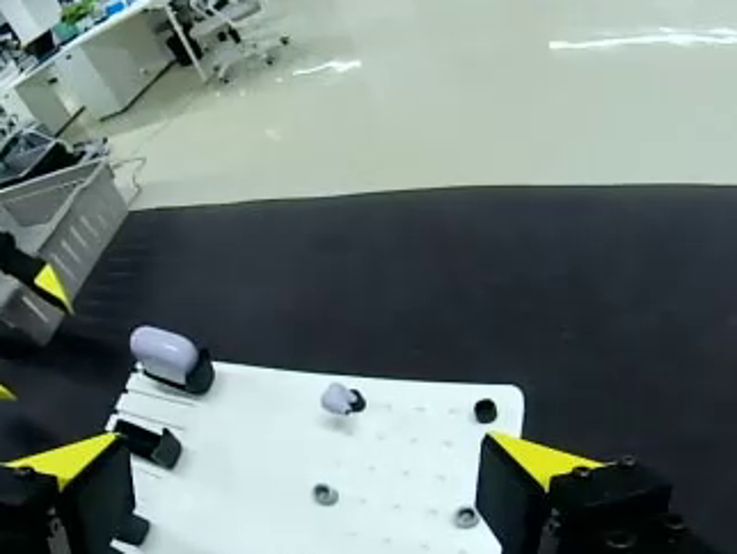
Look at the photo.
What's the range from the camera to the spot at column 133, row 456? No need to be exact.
Around 12in.
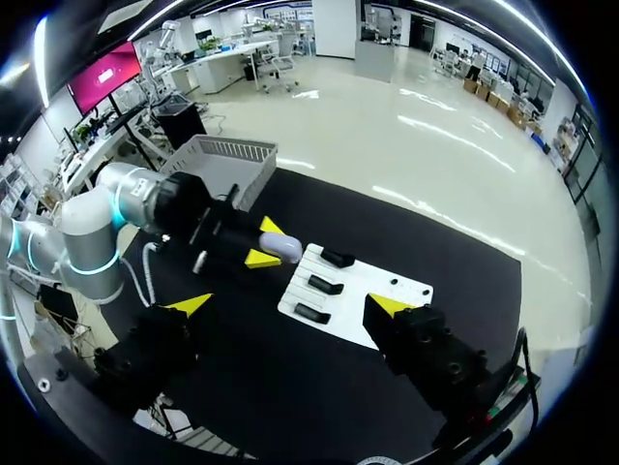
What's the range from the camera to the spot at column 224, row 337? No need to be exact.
Around 14in.
